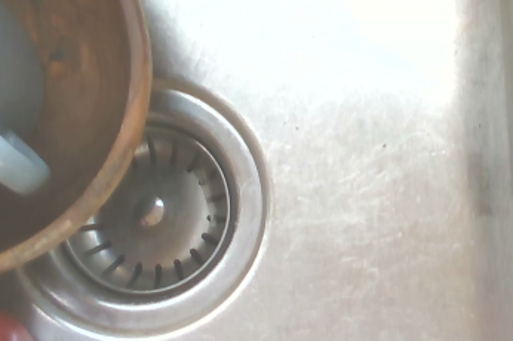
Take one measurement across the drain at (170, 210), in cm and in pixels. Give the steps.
Actual size: about 7.2 cm
Endpoints: (115, 289), (210, 154)
Size in pixels = sqrt((210 - 115)^2 + (289 - 154)^2) = 165 px
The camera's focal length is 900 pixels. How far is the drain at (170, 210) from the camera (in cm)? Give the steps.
Depth = focal length * actual size / size in pixels = 900 * 7.2 / 165 = 39.3 cm
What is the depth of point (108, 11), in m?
0.376
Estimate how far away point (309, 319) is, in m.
0.395
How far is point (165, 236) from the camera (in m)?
0.398
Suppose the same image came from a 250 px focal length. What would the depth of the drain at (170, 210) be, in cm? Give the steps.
Depth = focal length * actual size / size in pixels = 250 * 7.2 / 165 = 10.9 cm
